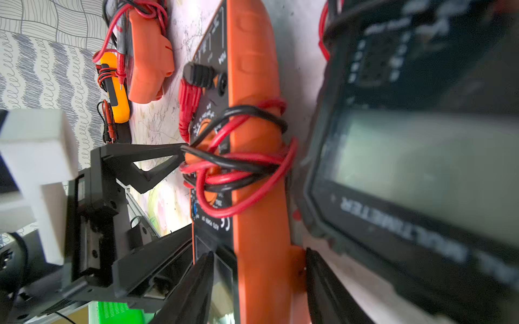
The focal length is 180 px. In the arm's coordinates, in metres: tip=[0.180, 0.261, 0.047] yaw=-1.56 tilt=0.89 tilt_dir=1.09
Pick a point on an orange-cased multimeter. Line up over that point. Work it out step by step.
Orange-cased multimeter: at (258, 279)
Going straight down, the gripper lands at: (258, 261)
Gap right in the image ~ 0.018 m
Gap up in the image ~ 0.010 m, after correcting for the viewing angle (in raw pixels, the point is below the landing spot)
Image right, in the arm's axes = (cos(yaw), sin(yaw)) = (cos(-1.56), sin(-1.56)) = (0.011, -1.000)
Image up, in the arm's axes = (-sin(yaw), cos(yaw)) = (1.000, 0.011)
Move = gap right * image right + gap up * image up = 0.018 * (0.011, -1.000) + 0.010 * (1.000, 0.011) = (0.010, -0.018) m
New position = tip + move = (0.180, 0.261) + (0.010, -0.018) = (0.190, 0.243) m
Length of the move = sqrt(0.010**2 + (-0.018)**2) = 0.021 m
Lined up to begin with (within 0.02 m)? 0.021 >= 0.02, so no
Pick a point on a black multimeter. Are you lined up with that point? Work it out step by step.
Black multimeter: at (408, 119)
Going straight down, the gripper lands at: (258, 261)
Gap right in the image ~ 0.060 m
Gap up in the image ~ 0.063 m
Image right, in the arm's axes = (cos(yaw), sin(yaw)) = (cos(-1.56), sin(-1.56)) = (0.011, -1.000)
Image up, in the arm's axes = (-sin(yaw), cos(yaw)) = (1.000, 0.011)
Move = gap right * image right + gap up * image up = 0.060 * (0.011, -1.000) + 0.063 * (1.000, 0.011) = (0.064, -0.059) m
New position = tip + move = (0.180, 0.261) + (0.064, -0.059) = (0.244, 0.202) m
Length of the move = sqrt(0.064**2 + (-0.059)**2) = 0.087 m
Lined up (within 0.02 m)? 0.087 >= 0.02, so no
